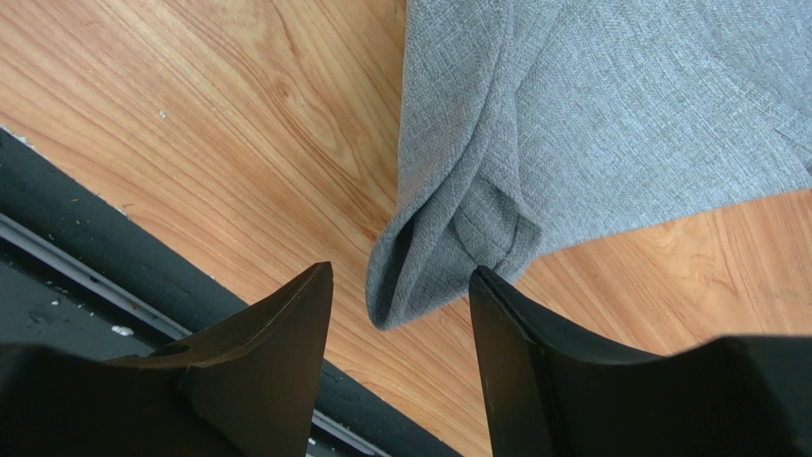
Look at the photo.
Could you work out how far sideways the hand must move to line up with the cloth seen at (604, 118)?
It's 8.7 cm to the right.
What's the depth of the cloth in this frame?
Looks like 17.3 cm.
